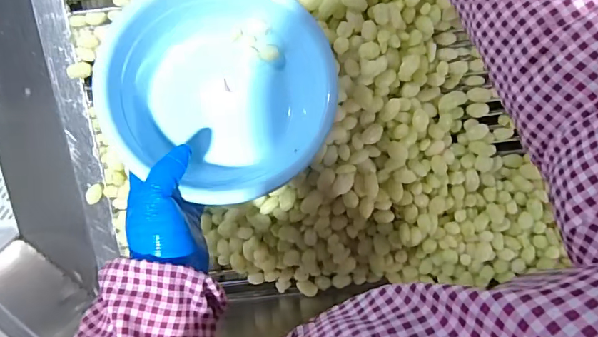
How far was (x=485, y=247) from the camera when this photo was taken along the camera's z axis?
0.56 metres

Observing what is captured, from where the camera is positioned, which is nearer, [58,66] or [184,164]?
[184,164]

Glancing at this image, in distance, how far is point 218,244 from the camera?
0.58 metres

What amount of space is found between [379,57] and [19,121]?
519 millimetres

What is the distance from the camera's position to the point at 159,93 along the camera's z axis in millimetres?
458

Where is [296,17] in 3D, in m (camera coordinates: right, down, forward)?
(-0.003, -0.150, 0.426)

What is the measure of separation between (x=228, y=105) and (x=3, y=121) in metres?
0.37

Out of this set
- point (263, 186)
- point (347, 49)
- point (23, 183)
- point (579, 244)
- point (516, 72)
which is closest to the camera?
point (579, 244)

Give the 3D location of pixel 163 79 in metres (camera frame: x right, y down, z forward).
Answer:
(-0.142, -0.094, 0.458)

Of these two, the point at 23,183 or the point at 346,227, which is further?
the point at 23,183

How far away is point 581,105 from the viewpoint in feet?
0.88

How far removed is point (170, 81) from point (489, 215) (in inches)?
16.13

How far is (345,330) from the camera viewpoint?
0.882 ft

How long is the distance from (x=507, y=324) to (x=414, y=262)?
38.2cm

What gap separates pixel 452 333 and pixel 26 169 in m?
0.64

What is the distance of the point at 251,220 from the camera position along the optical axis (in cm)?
56.6

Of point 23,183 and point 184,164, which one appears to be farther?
point 23,183

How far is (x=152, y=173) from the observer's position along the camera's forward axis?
1.243 feet

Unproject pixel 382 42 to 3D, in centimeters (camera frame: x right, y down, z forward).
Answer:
(9.3, -14.2, 48.3)

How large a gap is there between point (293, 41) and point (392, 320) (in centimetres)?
29.6

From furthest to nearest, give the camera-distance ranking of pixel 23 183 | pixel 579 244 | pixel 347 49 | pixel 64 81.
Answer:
1. pixel 23 183
2. pixel 64 81
3. pixel 347 49
4. pixel 579 244

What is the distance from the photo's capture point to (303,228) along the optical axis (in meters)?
0.56

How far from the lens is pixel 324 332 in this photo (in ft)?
0.92
